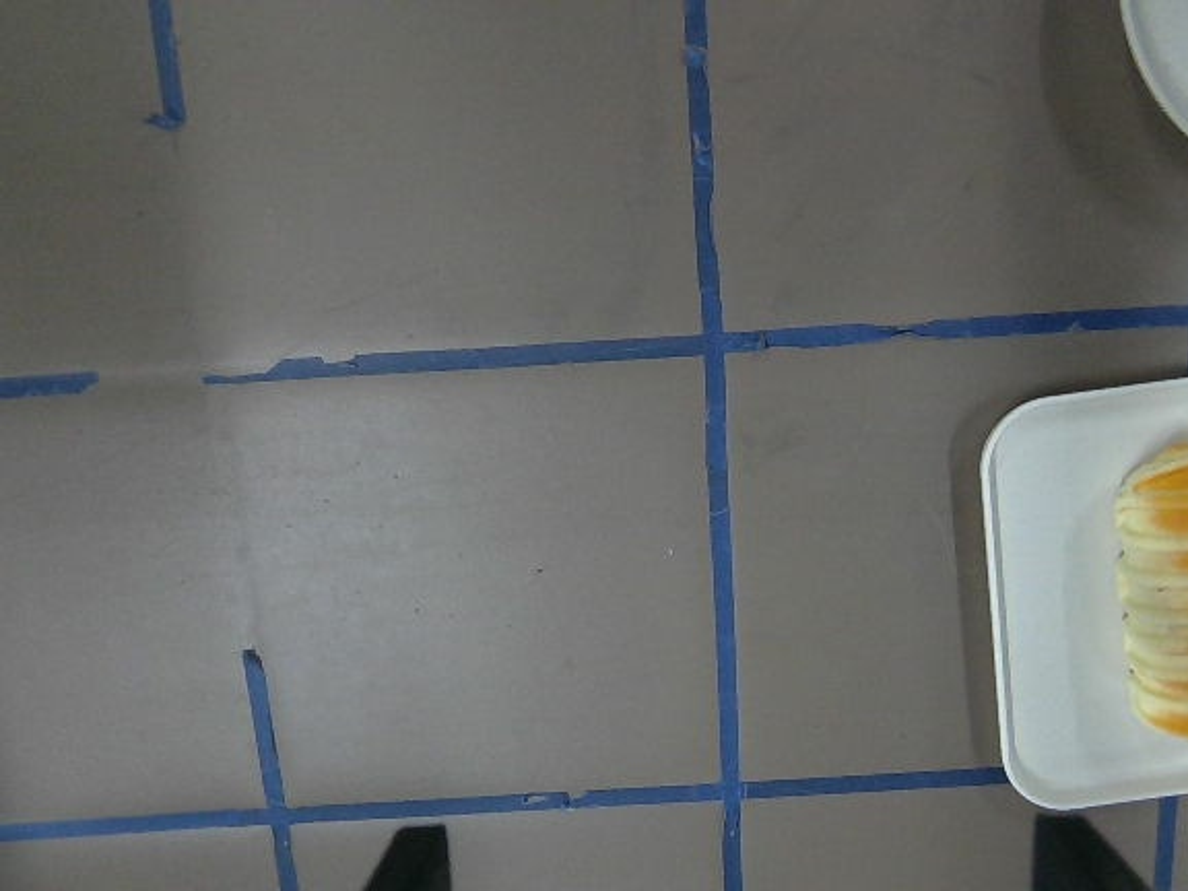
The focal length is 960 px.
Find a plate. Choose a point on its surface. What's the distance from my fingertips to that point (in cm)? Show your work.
Where the fingertips would meet: pixel (734, 840), depth ≈ 16.0 cm
Plate: pixel (1057, 463), depth ≈ 47.4 cm
Forward = object depth - fingertip depth = 47.4 - 16.0 = 31.4 cm
Right of the fingertips ≈ 18.2 cm
Down from the fingertips ≈ -7.3 cm
Straight-line distance = sqrt(forward^2 + right^2 + down^2) = sqrt(31.4^2 + 18.2^2 + (-7.3)^2) = 37.0 cm
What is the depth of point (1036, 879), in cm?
14.5
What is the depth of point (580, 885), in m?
0.52
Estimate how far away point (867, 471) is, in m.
0.48
